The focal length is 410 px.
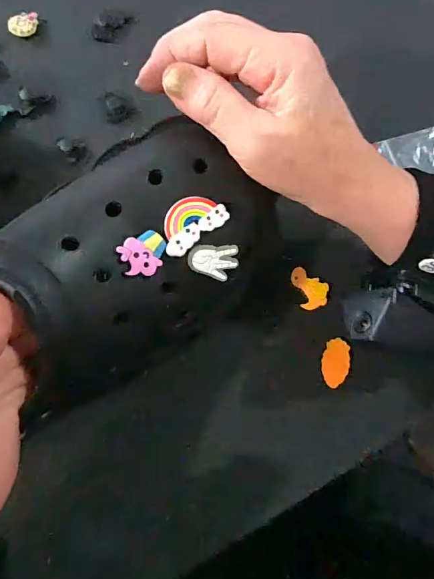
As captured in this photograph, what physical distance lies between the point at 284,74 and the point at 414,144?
0.628 ft

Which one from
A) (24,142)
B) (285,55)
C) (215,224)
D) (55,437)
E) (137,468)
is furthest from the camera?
(24,142)

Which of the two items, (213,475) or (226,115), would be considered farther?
(213,475)

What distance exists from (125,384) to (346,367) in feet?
0.467

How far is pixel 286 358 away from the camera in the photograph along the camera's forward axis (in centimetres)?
28.5

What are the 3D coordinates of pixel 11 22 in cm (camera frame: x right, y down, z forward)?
(-17.7, -23.2, 33.9)

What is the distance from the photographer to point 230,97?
0.572 feet

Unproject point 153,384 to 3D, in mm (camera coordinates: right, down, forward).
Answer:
(-39, 57, 265)

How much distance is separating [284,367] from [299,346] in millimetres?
18

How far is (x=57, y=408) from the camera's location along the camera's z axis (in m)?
0.230

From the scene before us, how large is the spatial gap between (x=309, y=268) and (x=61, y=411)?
18.0cm

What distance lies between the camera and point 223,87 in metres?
0.175

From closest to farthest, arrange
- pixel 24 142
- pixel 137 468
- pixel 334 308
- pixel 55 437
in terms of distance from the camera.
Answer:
pixel 55 437, pixel 137 468, pixel 334 308, pixel 24 142

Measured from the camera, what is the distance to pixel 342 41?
38.8 centimetres

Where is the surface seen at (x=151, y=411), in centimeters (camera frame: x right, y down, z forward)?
(-4.0, 7.3, 26.4)

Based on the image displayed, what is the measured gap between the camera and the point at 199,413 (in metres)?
0.274

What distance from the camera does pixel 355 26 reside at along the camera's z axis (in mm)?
376

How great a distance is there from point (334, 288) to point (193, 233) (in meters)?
0.127

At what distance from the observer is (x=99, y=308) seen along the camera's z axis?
24.1 cm

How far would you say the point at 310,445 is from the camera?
10.82 inches

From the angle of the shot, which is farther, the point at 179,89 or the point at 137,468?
the point at 137,468

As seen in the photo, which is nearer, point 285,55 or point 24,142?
point 285,55
